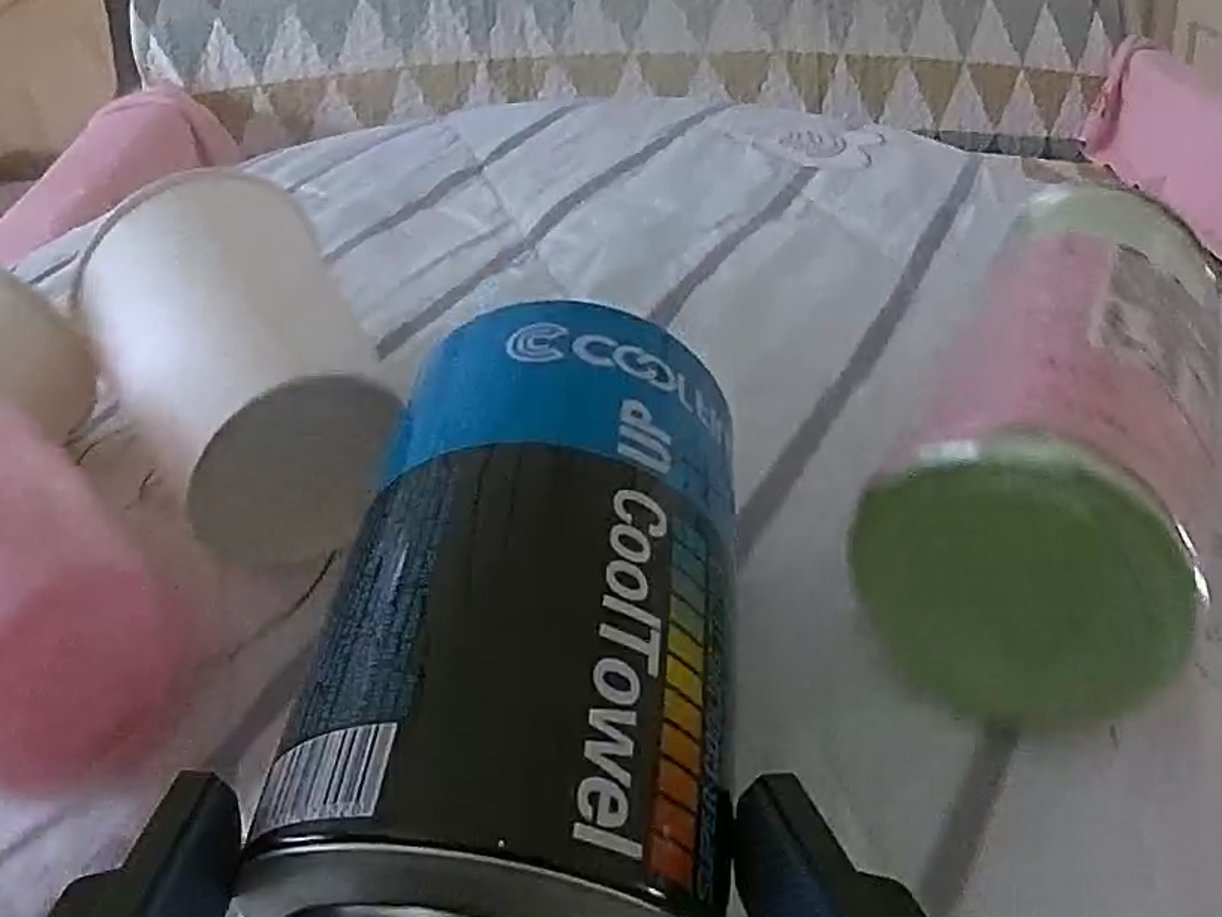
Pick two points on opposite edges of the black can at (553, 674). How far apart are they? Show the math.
Physical span ~ 5.4 cm
Edge pixels: (317, 653), (733, 691)
Span in pixels = sqrt((733 - 317)**2 + (691 - 653)**2) = 418 px
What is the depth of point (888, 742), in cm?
15.2
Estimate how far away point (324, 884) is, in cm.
9.4
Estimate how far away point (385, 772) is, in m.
0.096
